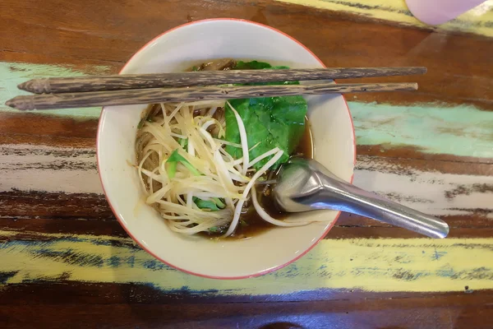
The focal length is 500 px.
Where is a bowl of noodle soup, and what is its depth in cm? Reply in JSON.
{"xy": [215, 162], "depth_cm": 31.0}
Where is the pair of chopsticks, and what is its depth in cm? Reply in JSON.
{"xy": [200, 86], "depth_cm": 28.5}
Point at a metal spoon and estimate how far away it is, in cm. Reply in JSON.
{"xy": [344, 198], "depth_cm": 28.4}
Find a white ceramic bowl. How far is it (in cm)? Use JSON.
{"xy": [126, 177], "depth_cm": 29.3}
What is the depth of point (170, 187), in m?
0.306
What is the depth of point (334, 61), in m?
0.384
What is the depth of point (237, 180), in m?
0.321
